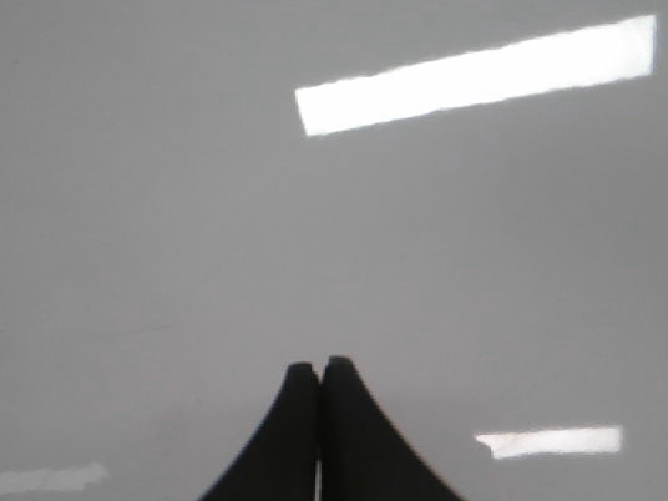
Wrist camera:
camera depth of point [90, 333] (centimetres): 26.2
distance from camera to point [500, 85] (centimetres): 25.1
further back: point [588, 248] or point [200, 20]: point [200, 20]
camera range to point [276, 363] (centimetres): 24.4
